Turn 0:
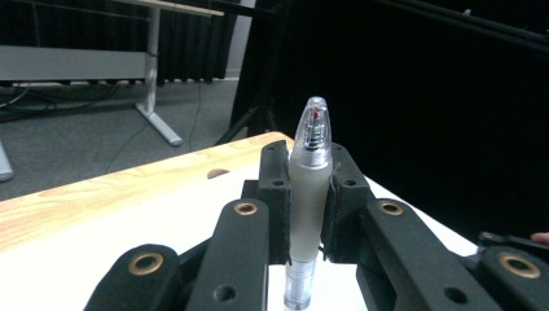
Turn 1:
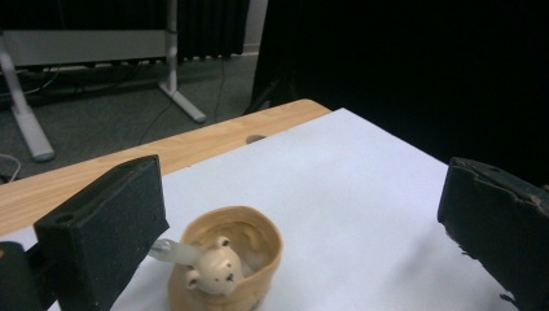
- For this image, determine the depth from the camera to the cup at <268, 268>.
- The camera is 7.8 inches from the cup at <268, 268>.
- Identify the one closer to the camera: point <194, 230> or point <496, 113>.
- Pretty sure it's point <194, 230>.
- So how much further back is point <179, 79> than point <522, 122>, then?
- Around 43.2 inches deeper.
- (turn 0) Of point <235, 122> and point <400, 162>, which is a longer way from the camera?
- Looks like point <235, 122>.
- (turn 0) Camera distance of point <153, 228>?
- 13.1 inches or so.
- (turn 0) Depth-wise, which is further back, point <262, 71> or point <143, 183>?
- Point <262, 71> is further away.
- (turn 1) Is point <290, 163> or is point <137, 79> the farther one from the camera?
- Point <137, 79> lies farther out.
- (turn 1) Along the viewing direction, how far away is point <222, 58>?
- That's 97.9 inches.
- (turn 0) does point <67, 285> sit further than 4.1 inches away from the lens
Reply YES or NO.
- YES
